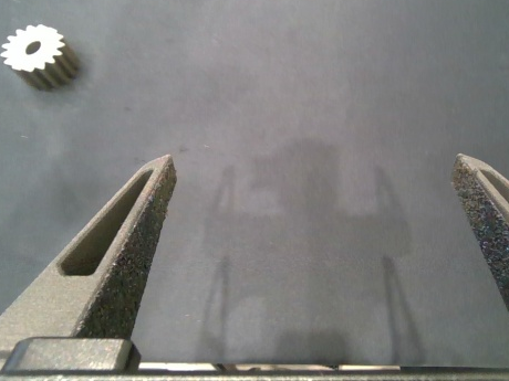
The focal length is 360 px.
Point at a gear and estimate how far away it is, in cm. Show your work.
Pixel: (38, 54)
Opposite edges: (23, 77), (60, 34)
Size in pixels = sqrt((60 - 23)**2 + (77 - 34)**2) = 57 px
Actual size ~ 4.2 cm
Depth = focal length * actual size / size in pixels = 360 * 4.2 / 57 = 26.5 cm
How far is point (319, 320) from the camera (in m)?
0.215
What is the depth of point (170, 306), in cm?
21.9
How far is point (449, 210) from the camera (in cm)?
23.9
